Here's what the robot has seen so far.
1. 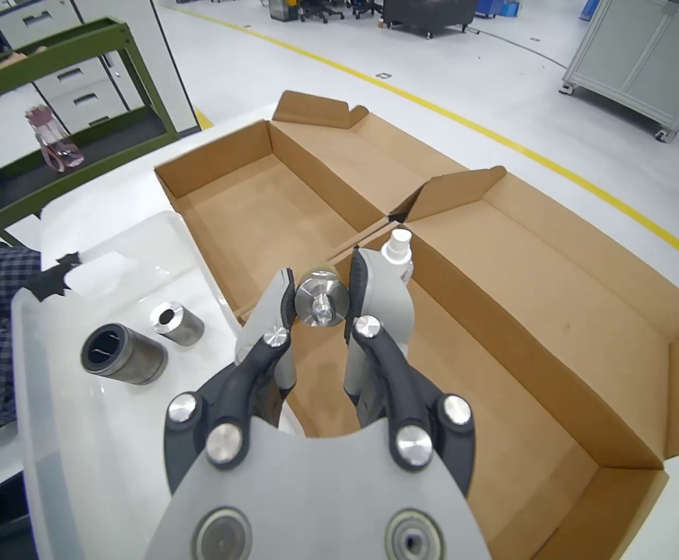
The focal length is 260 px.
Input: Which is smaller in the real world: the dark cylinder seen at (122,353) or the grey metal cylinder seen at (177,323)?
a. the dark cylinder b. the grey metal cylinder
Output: b
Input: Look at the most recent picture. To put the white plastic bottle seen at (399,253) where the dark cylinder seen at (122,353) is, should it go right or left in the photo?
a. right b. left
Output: b
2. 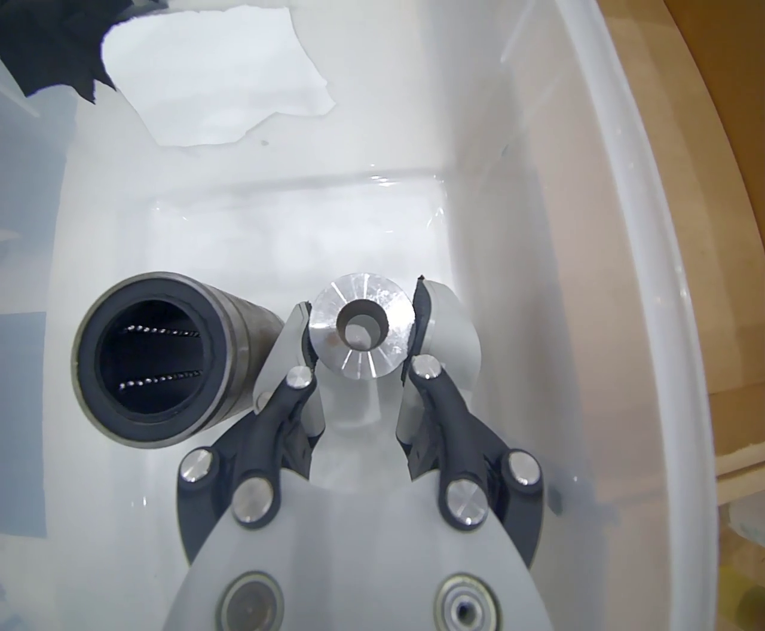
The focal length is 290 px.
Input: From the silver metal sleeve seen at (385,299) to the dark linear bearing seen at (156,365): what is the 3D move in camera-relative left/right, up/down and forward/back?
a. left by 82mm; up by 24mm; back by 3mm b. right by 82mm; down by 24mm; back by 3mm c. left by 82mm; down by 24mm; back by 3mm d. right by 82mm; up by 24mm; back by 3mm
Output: c
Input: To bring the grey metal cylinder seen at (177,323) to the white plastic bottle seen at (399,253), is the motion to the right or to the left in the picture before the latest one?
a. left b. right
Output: b
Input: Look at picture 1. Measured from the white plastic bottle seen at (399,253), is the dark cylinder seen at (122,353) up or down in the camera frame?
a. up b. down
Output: b
